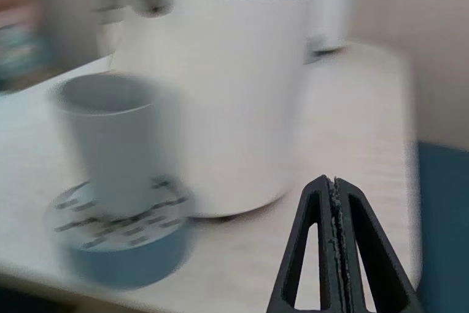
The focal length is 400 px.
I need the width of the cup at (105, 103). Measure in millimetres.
Approximately 75 millimetres.
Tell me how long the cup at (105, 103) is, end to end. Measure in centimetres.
Approximately 12.5 centimetres.
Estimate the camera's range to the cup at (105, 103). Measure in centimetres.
Approximately 34.8 centimetres.
